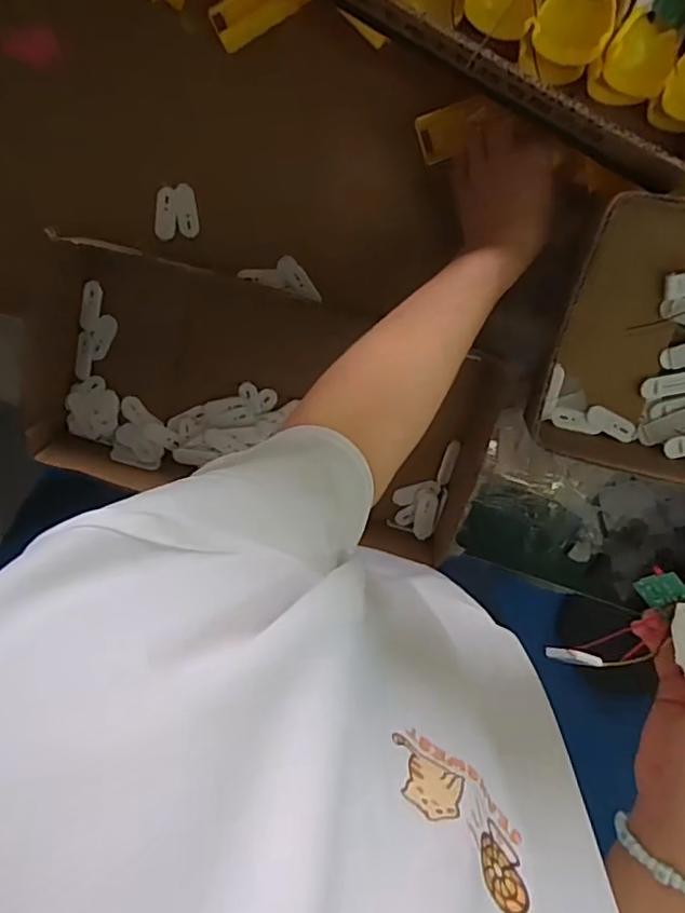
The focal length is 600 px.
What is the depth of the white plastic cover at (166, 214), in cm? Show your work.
Edges: (165, 186), (164, 241)
True size ≈ 5.5 cm
Size in pixels = √((165 - 164)² + (241 - 186)²) = 55 px
Distance = focal length · true size / size in pixels = 600 · 5.5 / 55 = 60.0 cm
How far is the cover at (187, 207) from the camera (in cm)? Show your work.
Edges: (183, 183), (190, 239)
True size ≈ 5.6 cm
Size in pixels = √((190 - 183)² + (239 - 183)²) = 56 px
Distance = focal length · true size / size in pixels = 600 · 5.6 / 56 = 60.0 cm
